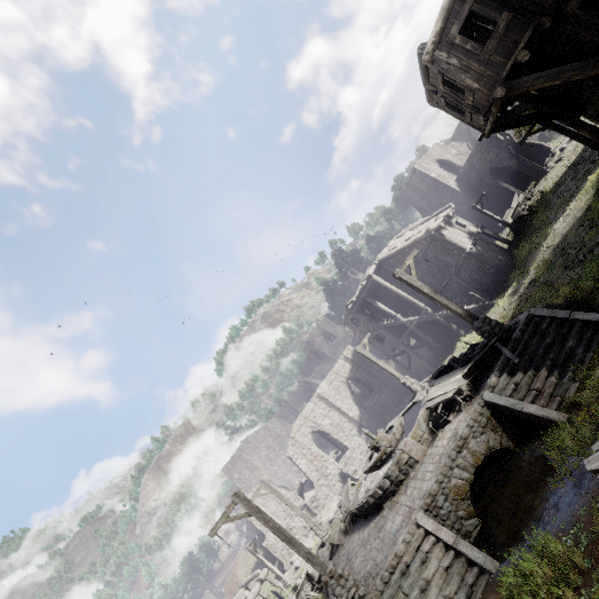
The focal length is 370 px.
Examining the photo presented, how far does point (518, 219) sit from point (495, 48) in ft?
84.6

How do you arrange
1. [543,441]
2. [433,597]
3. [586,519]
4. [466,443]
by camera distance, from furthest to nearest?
[466,443] > [543,441] > [433,597] > [586,519]

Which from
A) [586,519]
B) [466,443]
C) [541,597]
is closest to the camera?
[541,597]

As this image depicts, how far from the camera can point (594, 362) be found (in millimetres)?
10489

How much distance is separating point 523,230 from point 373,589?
2940cm

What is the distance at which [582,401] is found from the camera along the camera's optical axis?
946 cm

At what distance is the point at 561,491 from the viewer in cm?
820

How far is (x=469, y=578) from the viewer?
8.62 meters

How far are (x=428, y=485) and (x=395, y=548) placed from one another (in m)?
2.17

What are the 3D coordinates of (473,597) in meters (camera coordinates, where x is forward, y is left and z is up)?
(8.38, -4.20, -7.17)

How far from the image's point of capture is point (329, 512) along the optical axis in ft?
98.3

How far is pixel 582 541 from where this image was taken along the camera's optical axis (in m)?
6.75

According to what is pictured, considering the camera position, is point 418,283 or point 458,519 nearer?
point 458,519

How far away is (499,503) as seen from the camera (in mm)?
10067

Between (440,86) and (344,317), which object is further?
(344,317)

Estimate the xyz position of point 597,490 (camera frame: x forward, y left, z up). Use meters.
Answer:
(7.32, -6.10, -3.93)

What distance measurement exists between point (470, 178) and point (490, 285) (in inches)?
625

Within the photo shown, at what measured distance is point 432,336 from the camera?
33.9m

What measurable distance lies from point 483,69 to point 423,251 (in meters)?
19.0

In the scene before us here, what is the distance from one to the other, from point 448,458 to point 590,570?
4.72 metres

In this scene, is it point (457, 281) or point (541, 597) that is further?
point (457, 281)

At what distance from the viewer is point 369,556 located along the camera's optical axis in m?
11.9

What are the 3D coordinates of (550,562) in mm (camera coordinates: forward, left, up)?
(6795, -4854, -5097)
